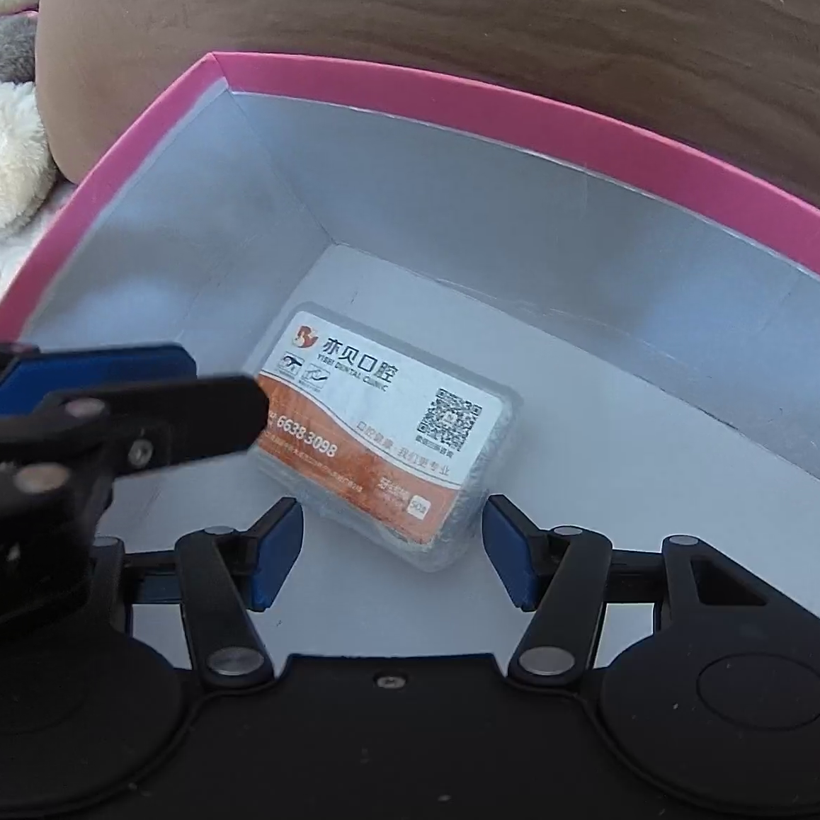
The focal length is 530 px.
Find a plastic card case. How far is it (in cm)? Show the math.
Position in the image: (387, 437)
Edge pixels: (335, 520), (409, 352)
Size in pixels = √((409 - 335)² + (520 - 352)²) = 184 px
Physical size ≈ 5.8 cm
Distance = focal length × physical size / size in pixels = 530 × 5.8 / 184 = 16.7 cm
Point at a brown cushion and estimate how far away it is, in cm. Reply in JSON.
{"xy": [536, 5], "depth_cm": 9.0}
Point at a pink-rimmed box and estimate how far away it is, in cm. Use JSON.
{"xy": [465, 91], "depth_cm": 10.2}
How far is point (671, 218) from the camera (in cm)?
9.6
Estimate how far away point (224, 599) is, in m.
0.074
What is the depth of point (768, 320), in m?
0.100
